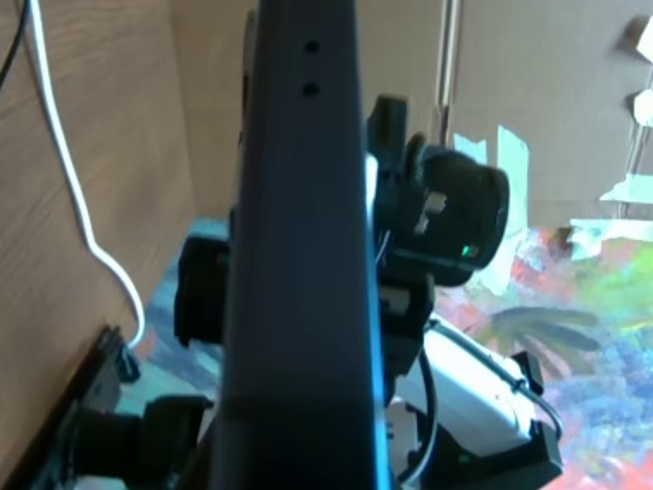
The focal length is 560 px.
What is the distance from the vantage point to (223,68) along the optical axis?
0.900 meters

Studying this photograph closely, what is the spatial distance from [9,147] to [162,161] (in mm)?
379

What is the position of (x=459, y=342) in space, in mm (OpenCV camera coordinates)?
(91, 67, 404)

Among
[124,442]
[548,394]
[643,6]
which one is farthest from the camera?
[548,394]

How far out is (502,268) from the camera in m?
1.087

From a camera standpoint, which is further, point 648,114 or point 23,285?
point 648,114

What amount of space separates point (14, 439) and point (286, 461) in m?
0.532

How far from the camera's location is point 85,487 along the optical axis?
55.7 centimetres

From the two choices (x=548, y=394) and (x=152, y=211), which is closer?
(x=152, y=211)

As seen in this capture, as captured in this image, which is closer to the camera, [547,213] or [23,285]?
[23,285]

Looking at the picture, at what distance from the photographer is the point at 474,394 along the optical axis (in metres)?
0.395

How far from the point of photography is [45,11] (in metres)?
0.509

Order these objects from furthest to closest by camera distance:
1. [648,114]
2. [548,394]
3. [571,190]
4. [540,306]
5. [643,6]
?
[548,394] > [540,306] > [571,190] > [648,114] > [643,6]

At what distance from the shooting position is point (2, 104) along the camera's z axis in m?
0.449

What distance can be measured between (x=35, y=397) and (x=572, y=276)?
36.74 inches

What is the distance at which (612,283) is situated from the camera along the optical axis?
43.00 inches

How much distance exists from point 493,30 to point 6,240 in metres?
0.733

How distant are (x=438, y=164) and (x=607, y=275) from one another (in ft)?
3.022

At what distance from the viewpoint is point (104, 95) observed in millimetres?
638

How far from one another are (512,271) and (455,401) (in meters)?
0.738

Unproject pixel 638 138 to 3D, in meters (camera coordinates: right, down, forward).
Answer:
(0.496, -0.171, 0.937)

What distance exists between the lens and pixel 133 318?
744mm

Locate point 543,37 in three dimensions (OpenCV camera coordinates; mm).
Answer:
(323, -312, 859)
